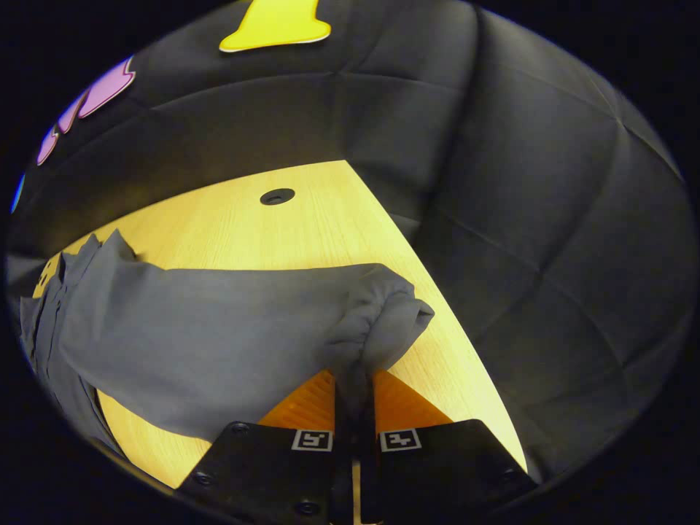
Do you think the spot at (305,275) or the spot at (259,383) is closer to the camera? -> The spot at (259,383).
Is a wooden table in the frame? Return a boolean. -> True
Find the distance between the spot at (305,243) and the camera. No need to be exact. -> 23 centimeters.
